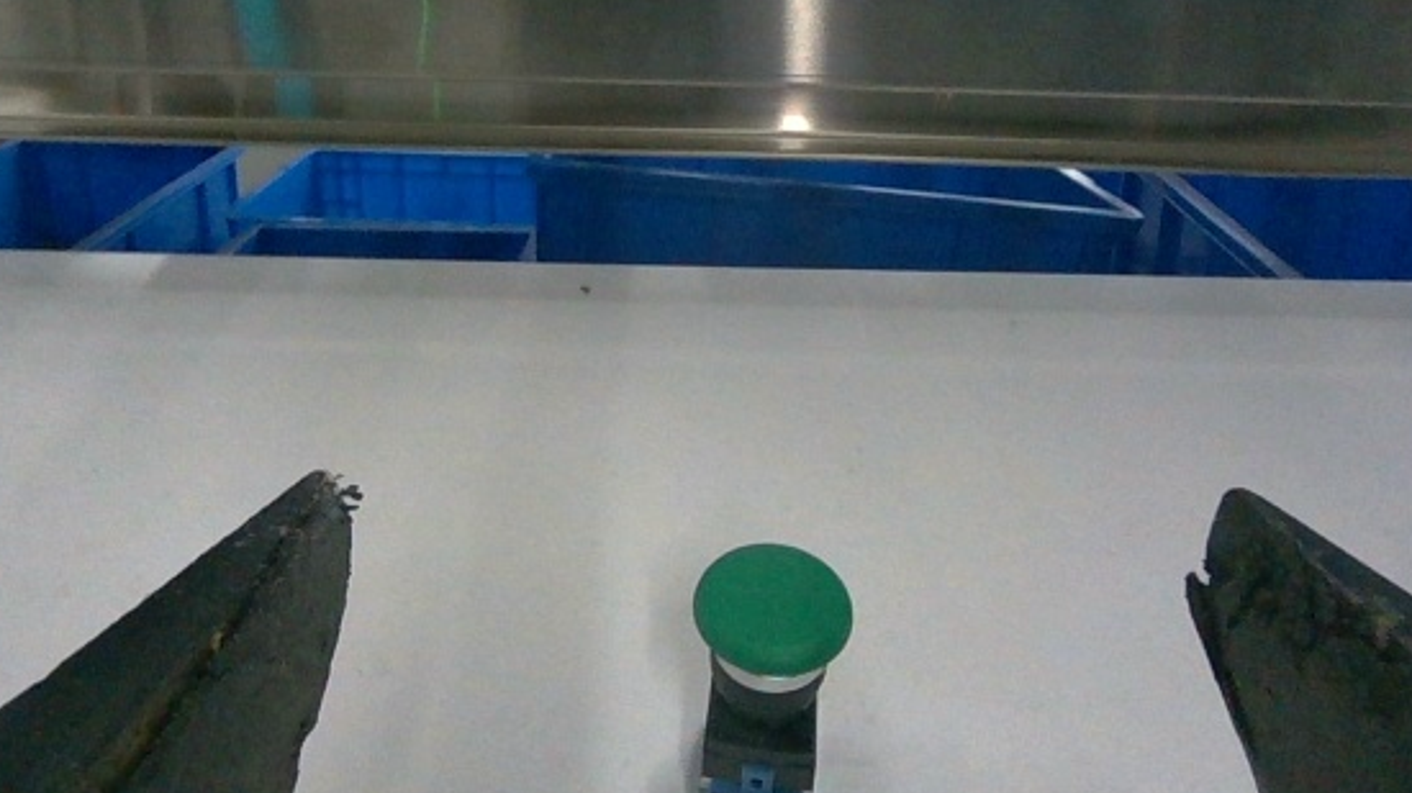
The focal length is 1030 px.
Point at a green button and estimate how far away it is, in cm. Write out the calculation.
Position in the image: (771, 606)
Opposite edges: (694, 610), (851, 610)
Apparent span = 851 - 694 = 157 px
Real span ≈ 3.7 cm
Distance = focal length · real span / apparent span = 1030 · 3.7 / 157 = 24.3 cm
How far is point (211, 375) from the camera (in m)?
0.442
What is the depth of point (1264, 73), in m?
0.439
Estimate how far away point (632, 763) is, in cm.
28.9
